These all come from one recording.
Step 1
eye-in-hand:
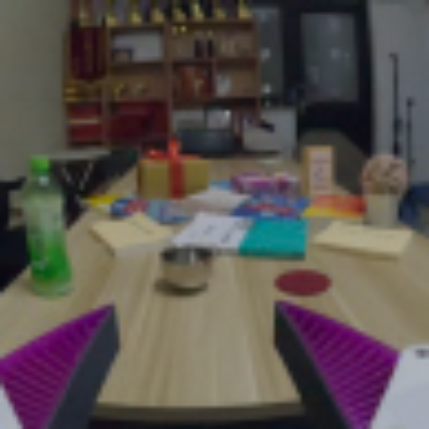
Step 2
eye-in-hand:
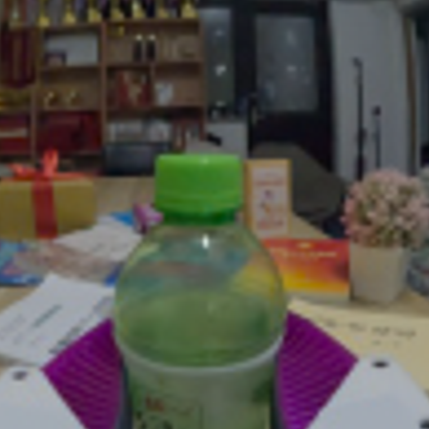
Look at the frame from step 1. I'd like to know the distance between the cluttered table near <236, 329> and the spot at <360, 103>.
3.82 m

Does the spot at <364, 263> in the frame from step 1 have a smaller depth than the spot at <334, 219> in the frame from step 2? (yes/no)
Yes

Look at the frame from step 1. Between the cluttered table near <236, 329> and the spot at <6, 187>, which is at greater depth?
The spot at <6, 187>

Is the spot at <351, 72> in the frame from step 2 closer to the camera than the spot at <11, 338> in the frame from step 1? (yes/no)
No

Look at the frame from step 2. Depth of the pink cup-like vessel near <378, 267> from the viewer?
0.43 m

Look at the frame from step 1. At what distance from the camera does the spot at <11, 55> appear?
2.26 m

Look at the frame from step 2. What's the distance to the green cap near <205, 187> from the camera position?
0.10 m

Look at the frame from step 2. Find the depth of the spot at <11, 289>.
0.47 m

